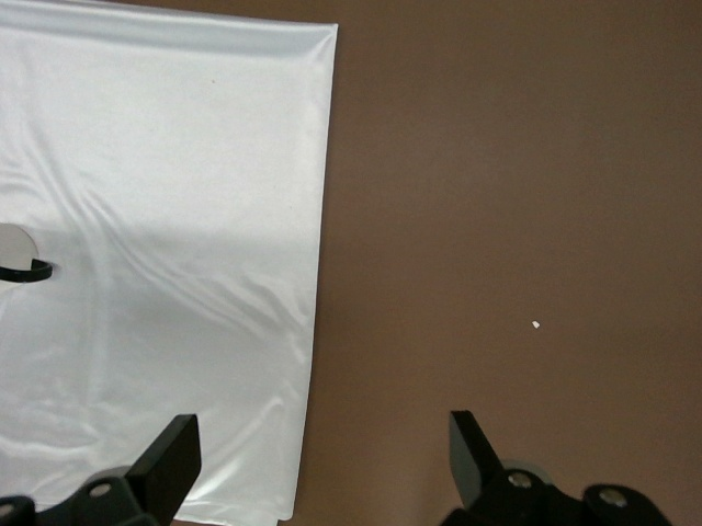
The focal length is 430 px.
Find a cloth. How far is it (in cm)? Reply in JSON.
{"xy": [165, 132], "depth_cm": 53.6}
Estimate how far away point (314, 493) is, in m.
0.614
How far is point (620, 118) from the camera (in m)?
0.531
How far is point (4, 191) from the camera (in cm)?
54.6
